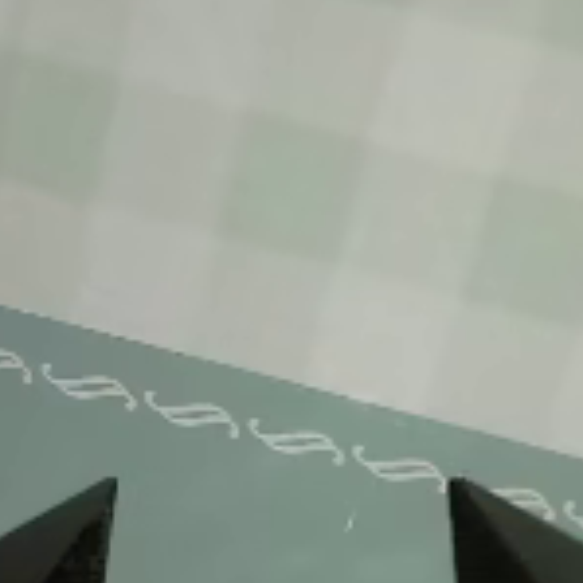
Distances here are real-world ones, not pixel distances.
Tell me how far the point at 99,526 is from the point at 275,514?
129 mm

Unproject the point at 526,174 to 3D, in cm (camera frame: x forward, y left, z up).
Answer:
(27.7, -7.2, 3.6)

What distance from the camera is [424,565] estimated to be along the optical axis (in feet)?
0.98

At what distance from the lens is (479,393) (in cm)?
28.8

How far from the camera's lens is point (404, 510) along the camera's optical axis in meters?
0.30

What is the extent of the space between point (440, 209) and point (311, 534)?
116 millimetres

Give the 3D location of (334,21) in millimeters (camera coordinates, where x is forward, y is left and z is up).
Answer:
(275, -13, 81)

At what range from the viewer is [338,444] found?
0.29 m

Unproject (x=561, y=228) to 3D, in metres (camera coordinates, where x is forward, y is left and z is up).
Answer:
(0.279, -0.083, 0.019)

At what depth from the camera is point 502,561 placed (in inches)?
6.41

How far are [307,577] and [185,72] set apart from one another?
170 mm

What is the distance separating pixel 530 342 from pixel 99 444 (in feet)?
0.48

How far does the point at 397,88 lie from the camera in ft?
0.91

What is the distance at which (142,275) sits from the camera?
0.952 feet

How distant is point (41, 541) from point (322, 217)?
0.509 feet

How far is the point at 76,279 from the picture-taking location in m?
0.29

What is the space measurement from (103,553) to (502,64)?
0.18 m

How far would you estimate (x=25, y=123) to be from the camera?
28.5cm
